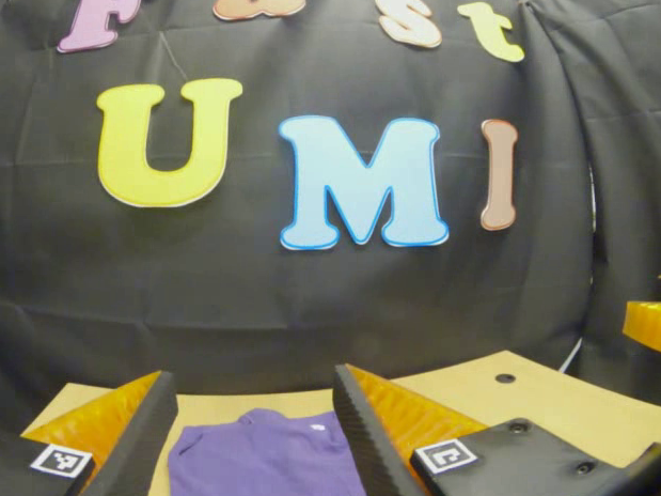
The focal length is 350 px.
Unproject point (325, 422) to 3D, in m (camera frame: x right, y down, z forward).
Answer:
(0.009, 0.383, 0.586)

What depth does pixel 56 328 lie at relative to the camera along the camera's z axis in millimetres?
569

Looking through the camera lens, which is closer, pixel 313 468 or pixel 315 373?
pixel 313 468

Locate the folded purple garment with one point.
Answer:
(260, 483)

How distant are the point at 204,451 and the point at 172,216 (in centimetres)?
50.5

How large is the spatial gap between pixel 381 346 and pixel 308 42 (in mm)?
797

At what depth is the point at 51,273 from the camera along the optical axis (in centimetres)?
55.0

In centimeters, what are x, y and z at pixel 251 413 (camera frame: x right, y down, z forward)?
(-13.7, 37.7, 59.7)

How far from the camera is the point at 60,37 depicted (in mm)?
462

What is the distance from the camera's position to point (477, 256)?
82.3 cm

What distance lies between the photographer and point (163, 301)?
2.063 ft

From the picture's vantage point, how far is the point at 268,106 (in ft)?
2.029

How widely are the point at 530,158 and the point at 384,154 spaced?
482 millimetres

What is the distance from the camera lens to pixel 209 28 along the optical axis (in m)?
0.554

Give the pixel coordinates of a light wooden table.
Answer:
[533,408]

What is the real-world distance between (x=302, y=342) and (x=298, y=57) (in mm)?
696

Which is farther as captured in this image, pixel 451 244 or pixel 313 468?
pixel 451 244

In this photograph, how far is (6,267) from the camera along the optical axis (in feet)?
1.663
